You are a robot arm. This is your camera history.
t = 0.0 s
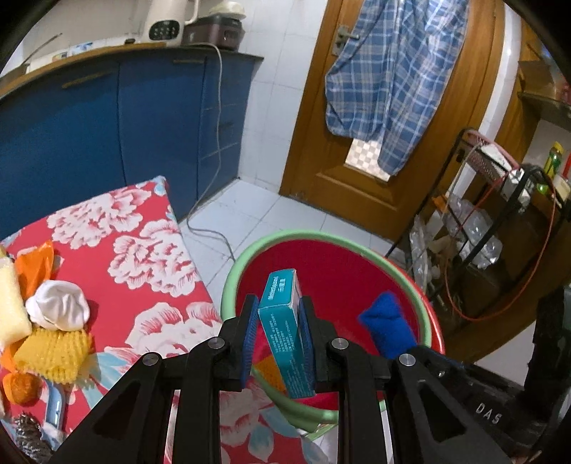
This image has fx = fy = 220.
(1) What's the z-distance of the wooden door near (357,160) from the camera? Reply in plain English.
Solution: From where the picture was taken, the wooden door near (357,160) is about 103.6 cm away.
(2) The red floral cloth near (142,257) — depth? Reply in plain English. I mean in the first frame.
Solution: The estimated depth of the red floral cloth near (142,257) from the camera is 19.9 cm.
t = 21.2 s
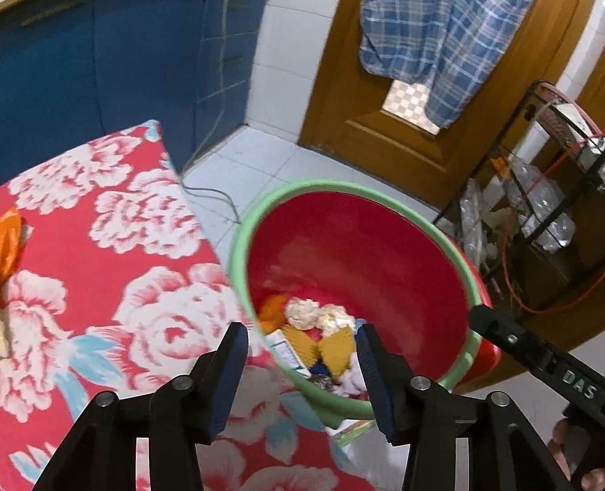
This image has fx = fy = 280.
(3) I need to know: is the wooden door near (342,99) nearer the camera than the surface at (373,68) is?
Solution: Nope.
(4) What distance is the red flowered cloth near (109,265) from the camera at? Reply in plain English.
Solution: The red flowered cloth near (109,265) appears at a camera distance of 17.1 cm.
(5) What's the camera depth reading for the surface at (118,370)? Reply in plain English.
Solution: The range from the camera to the surface at (118,370) is 13.1 cm.
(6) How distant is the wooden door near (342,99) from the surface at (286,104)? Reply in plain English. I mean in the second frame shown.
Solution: Measured in 3D, the distance from the surface at (286,104) to the wooden door near (342,99) is 26.9 cm.
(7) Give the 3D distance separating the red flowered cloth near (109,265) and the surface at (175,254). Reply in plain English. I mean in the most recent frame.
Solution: In the real scene, the red flowered cloth near (109,265) and the surface at (175,254) are separated by 5.5 cm, point to point.
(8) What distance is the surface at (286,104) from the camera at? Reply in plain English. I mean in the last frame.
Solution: Measured from the camera, the surface at (286,104) is 115.5 cm away.
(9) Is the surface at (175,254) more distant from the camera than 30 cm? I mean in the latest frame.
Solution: Nope.
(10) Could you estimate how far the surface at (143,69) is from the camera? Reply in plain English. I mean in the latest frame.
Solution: The camera is separated from the surface at (143,69) by 53.8 cm.
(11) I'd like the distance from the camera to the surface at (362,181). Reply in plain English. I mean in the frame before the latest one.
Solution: By my estimate, the surface at (362,181) is 108.3 cm from the camera.
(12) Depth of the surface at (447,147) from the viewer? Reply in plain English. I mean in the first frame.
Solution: The scene depth at the surface at (447,147) is 74.7 cm.
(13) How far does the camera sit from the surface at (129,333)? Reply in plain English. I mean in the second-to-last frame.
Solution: The depth of the surface at (129,333) is 14.2 cm.
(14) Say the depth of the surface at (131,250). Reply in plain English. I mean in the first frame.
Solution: The surface at (131,250) lies at roughly 20.1 cm from the camera.
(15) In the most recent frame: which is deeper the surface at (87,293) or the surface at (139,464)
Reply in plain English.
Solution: Of the surface at (87,293) and the surface at (139,464), the one farther from the camera is the surface at (87,293).
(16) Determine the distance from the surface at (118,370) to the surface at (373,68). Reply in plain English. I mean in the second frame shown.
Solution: The distance of the surface at (118,370) from the surface at (373,68) is about 111.6 cm.
